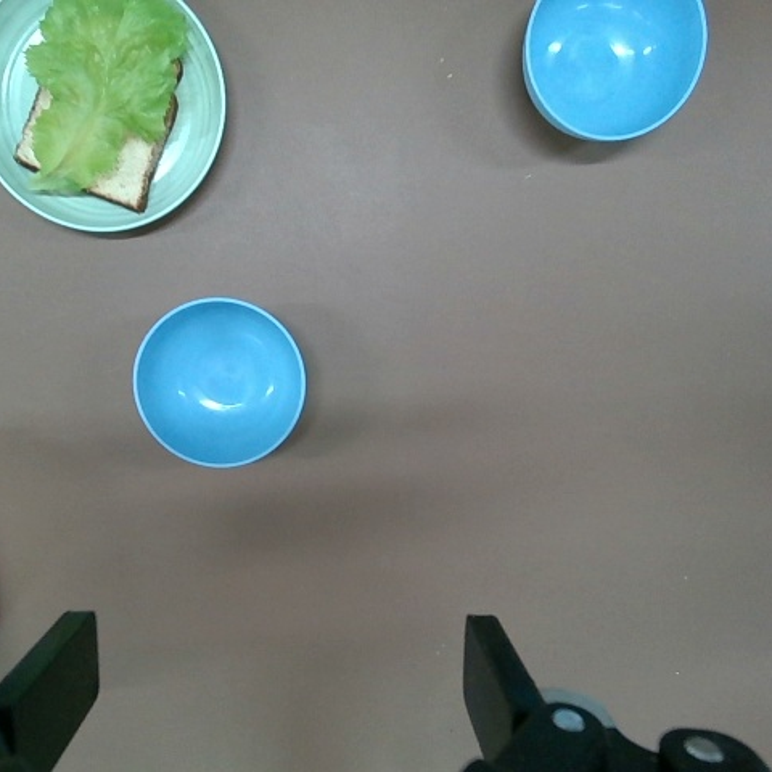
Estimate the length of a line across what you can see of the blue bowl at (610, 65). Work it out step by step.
True span ≈ 12.7 cm
Edges: (525, 70), (700, 70)
Apparent span = 700 - 525 = 175 px
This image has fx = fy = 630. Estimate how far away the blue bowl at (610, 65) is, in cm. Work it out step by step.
Distance from the camera = focal length × true span / apparent span = 630 × 12.7 / 175 = 45.7 cm
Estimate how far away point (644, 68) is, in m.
0.491
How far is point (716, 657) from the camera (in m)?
0.589
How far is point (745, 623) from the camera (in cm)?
58.4
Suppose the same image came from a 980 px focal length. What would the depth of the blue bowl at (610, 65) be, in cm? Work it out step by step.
Distance from the camera = focal length × true span / apparent span = 980 × 12.7 / 175 = 71.1 cm
